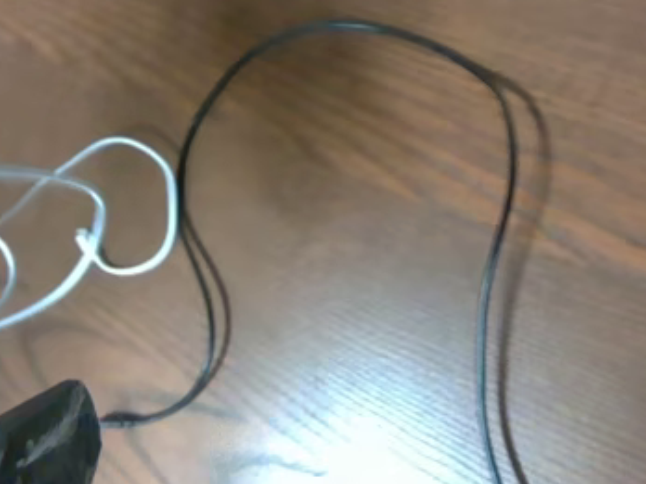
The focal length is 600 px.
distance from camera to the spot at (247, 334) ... 425 mm
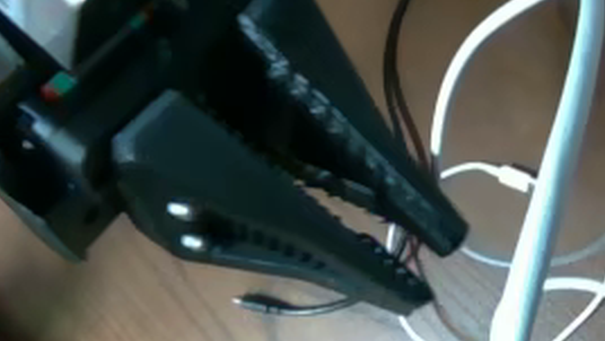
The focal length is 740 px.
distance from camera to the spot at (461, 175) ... 400 mm
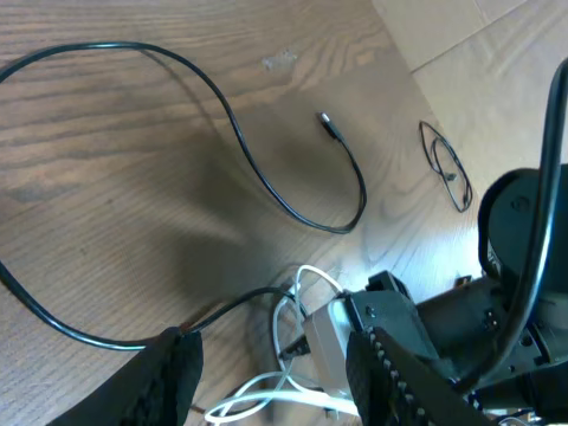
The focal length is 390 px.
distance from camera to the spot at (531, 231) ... 146 mm
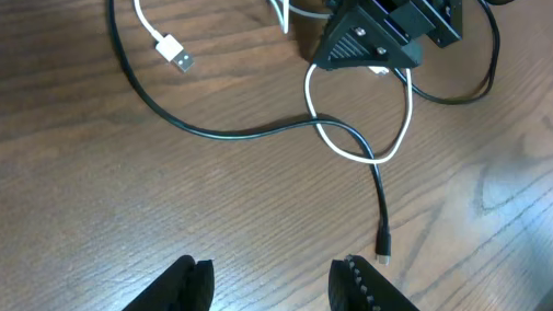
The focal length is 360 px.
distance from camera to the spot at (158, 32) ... 249 mm
